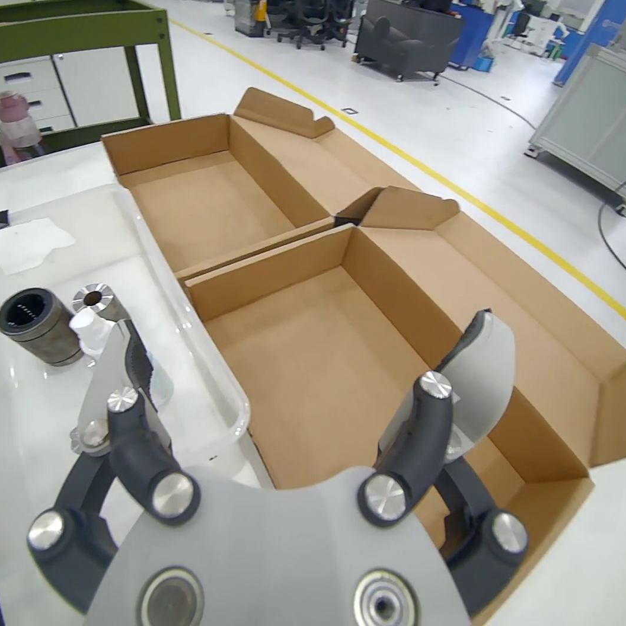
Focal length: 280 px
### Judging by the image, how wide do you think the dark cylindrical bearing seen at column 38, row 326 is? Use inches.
Best guess: 2.1 in.

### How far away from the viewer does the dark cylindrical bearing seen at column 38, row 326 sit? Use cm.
Its depth is about 24.0 cm.

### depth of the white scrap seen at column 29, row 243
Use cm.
That's 29.4 cm.

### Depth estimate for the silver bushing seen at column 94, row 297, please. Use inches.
Roughly 11.4 in.

